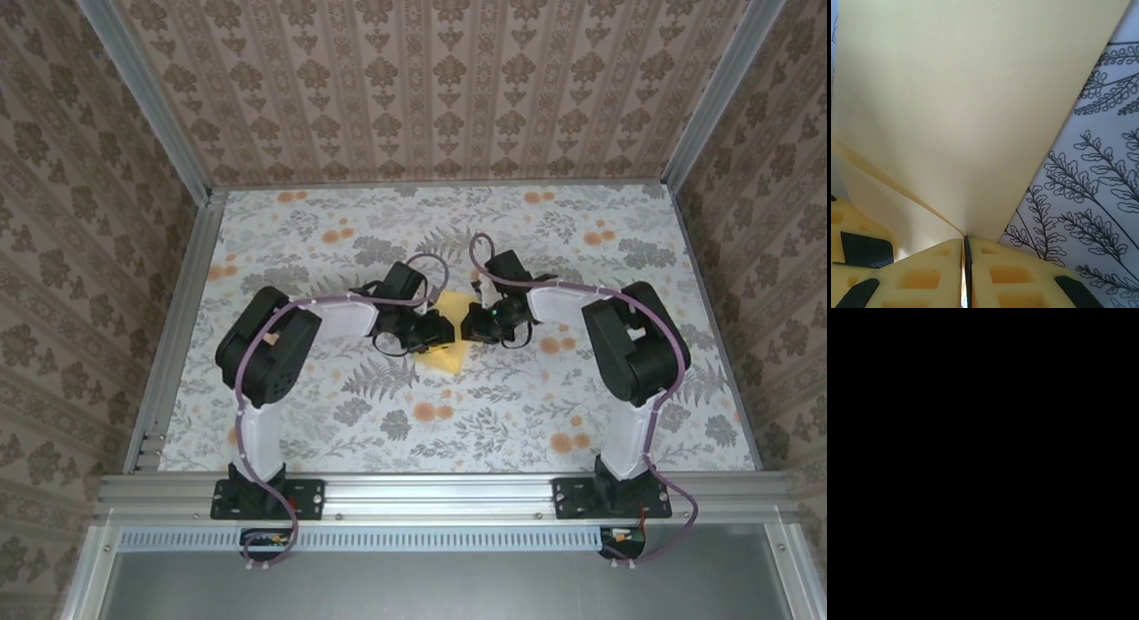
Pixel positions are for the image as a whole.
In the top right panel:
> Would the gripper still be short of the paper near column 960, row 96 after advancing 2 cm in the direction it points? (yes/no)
no
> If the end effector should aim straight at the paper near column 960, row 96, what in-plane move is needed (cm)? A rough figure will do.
left 0 cm, up 5 cm
